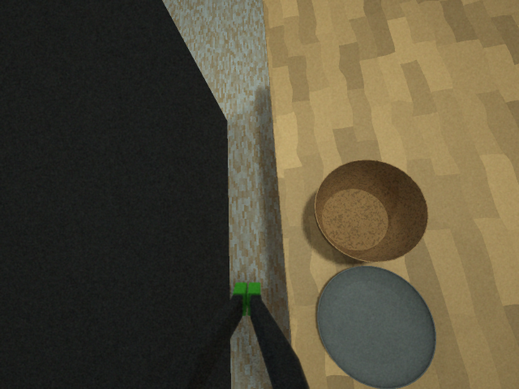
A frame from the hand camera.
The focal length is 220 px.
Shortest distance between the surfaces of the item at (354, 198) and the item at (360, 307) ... 21 millimetres
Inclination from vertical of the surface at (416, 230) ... 4 degrees
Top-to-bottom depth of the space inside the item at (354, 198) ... 104 millimetres
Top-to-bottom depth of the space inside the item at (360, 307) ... 15 millimetres
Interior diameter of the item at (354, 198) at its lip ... 170 millimetres
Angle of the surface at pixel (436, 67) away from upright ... 90 degrees
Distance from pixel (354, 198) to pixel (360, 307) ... 212 millimetres
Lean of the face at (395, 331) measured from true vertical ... 90 degrees
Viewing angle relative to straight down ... 19 degrees
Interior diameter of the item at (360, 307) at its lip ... 192 millimetres
